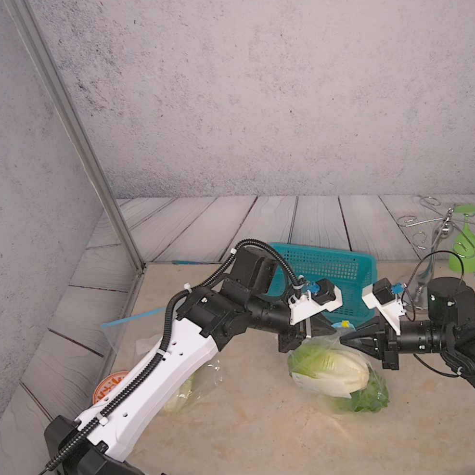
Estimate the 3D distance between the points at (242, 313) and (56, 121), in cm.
73.2
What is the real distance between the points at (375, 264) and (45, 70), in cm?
93.3
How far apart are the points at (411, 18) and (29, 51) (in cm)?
80.6
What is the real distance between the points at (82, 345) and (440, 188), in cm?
108.1
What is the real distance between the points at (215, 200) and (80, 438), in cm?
81.7
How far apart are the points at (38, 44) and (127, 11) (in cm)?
20.3
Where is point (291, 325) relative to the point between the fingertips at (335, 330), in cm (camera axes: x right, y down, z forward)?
-8.0, -1.6, -6.3
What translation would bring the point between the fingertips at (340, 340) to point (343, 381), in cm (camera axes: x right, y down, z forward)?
1.5, 8.9, 5.9
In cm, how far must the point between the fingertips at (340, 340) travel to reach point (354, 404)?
17.5
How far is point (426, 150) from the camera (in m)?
0.981
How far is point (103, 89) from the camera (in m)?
0.852
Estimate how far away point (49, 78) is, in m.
0.807
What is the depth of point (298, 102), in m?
0.885
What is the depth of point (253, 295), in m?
0.544
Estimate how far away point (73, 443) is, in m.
0.397
